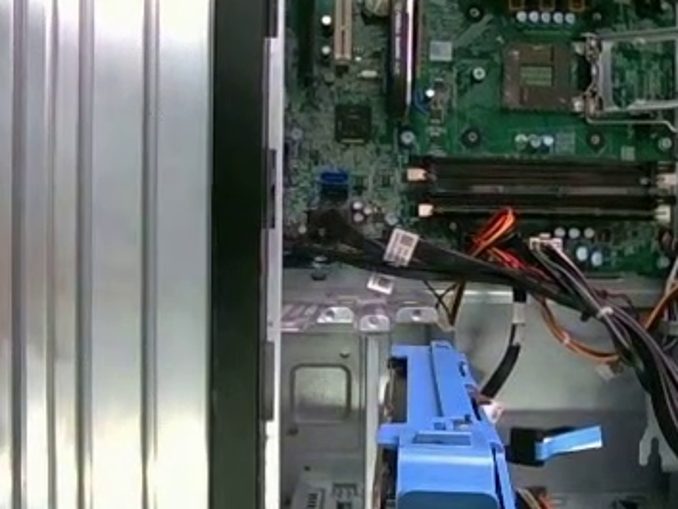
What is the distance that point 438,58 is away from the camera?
449 millimetres

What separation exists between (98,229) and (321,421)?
17.9 cm

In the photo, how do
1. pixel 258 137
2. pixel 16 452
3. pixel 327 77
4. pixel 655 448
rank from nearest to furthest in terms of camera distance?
pixel 258 137
pixel 655 448
pixel 327 77
pixel 16 452

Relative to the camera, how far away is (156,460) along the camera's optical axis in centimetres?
47.4

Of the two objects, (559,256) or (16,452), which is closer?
(559,256)

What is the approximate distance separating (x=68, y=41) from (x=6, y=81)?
44 mm

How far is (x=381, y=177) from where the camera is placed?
45.2cm

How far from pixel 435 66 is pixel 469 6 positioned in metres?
0.041

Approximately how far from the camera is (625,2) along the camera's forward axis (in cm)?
44.7

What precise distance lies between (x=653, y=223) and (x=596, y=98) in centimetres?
8.3

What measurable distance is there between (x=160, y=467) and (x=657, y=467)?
31.0 cm

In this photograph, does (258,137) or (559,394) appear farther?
(559,394)

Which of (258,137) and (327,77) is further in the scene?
(327,77)

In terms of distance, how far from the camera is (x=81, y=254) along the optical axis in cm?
47.5

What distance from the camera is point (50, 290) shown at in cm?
47.8

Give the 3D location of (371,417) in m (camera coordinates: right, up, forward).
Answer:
(0.020, -0.098, 0.459)

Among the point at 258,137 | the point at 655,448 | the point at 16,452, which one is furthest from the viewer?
the point at 16,452

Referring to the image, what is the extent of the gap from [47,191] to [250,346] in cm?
23.8

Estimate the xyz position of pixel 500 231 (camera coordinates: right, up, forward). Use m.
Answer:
(0.083, 0.012, 0.388)

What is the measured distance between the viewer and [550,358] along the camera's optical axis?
0.469 meters

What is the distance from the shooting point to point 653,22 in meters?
0.445

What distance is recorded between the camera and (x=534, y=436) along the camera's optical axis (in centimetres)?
28.1

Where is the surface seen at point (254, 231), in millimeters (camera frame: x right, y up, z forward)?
(-32, 9, 299)
